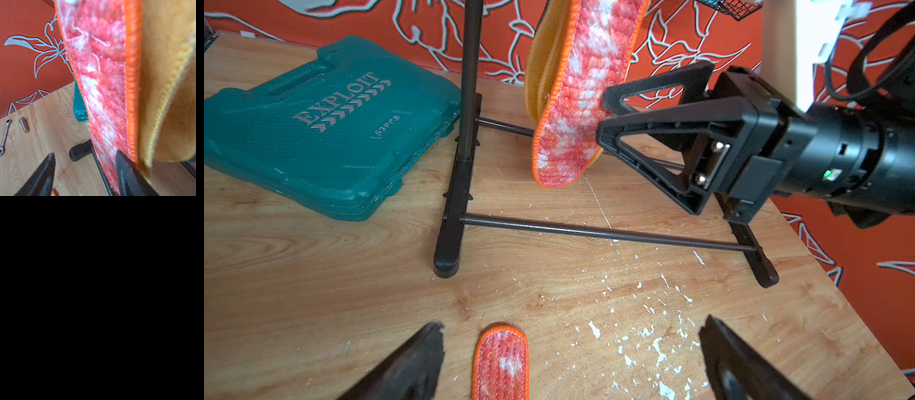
### Order the spot at x=105, y=184 and the small wrench at x=4, y=139 by distance to the camera: which is closest?
the spot at x=105, y=184

### Report the depth value at the bolt at x=23, y=124. (in cm)
about 38.1 centimeters

### How much is the distance from the bolt at x=23, y=124 to the small wrench at x=4, y=139 in cm?
about 7.5 centimeters

### Depth ordering question: the spot at x=62, y=60 in front of the spot at x=171, y=172 relative to the camera?
nope

